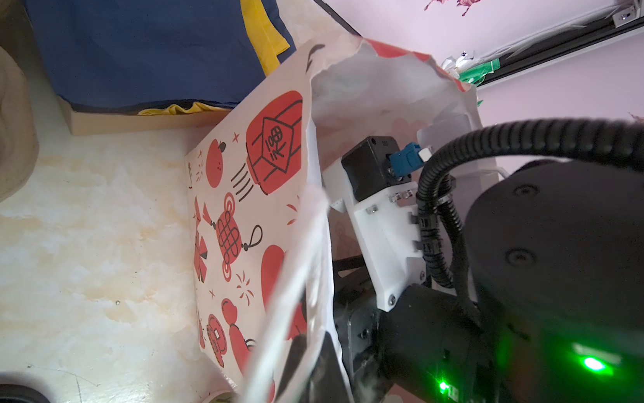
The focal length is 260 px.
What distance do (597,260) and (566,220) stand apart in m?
0.013

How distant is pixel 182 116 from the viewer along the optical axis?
0.250m

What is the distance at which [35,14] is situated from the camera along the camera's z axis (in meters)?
0.173

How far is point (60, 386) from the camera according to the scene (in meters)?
0.205

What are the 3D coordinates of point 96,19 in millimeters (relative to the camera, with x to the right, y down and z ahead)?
(-189, -142, 207)

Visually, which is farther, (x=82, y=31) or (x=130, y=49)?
(x=130, y=49)

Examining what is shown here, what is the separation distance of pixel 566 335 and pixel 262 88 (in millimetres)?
159

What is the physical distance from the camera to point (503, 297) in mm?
70

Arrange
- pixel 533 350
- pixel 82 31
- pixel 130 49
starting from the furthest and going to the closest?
pixel 130 49 → pixel 82 31 → pixel 533 350

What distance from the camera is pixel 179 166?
0.940 feet

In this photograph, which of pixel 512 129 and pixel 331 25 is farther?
pixel 331 25

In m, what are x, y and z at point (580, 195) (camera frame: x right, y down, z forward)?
(0.074, -0.002, 0.078)

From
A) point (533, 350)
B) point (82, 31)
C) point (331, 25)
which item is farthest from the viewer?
point (331, 25)

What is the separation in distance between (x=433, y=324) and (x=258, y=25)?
13.53 inches

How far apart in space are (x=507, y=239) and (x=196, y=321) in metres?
0.307

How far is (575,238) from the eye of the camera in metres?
0.070

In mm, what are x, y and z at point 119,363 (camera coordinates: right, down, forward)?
(-191, 142, 234)

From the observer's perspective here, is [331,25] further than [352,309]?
Yes

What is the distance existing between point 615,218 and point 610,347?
3.1 centimetres

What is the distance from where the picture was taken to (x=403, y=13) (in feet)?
1.890

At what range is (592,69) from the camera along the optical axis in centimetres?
58.9

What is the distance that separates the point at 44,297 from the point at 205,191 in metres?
0.153

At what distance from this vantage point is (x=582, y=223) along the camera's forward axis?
7.3cm
